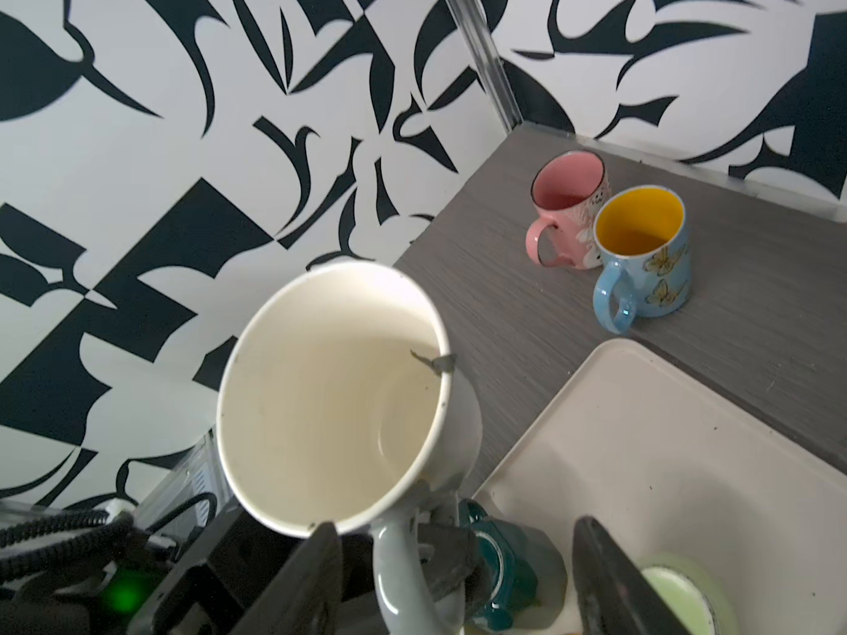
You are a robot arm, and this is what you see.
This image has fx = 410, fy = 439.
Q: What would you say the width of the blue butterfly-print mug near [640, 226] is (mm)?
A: Roughly 84 millimetres.
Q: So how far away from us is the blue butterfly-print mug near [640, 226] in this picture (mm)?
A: 444 millimetres.
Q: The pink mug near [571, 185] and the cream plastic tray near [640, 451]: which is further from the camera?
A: The pink mug is deeper.
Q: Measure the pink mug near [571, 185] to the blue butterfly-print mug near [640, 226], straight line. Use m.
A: About 0.106 metres apart.
